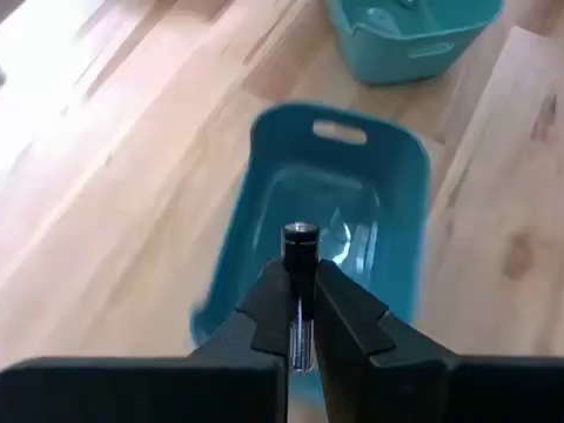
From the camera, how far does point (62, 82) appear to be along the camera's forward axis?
29.6 centimetres

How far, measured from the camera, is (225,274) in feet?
0.740

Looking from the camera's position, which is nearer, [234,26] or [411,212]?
[411,212]

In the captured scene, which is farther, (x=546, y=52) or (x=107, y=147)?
(x=546, y=52)

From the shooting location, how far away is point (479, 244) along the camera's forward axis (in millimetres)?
261

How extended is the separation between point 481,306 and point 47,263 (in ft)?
0.930

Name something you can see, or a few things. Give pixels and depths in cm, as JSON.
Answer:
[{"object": "silvery cap", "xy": [300, 273], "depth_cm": 9.6}]

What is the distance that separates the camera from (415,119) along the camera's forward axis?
0.295m

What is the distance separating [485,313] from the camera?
244 millimetres

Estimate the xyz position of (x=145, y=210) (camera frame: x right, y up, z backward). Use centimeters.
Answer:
(-9.5, 0.0, -26.1)

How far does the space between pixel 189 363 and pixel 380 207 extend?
0.240 meters

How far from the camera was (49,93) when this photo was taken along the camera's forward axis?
292 millimetres

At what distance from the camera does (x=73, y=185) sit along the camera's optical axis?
0.265 meters

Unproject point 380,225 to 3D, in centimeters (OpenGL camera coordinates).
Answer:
(6.6, -0.9, -25.8)

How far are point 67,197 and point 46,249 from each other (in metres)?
0.038

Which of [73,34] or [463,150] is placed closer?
[463,150]

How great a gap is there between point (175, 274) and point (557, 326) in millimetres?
245

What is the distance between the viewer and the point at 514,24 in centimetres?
33.4
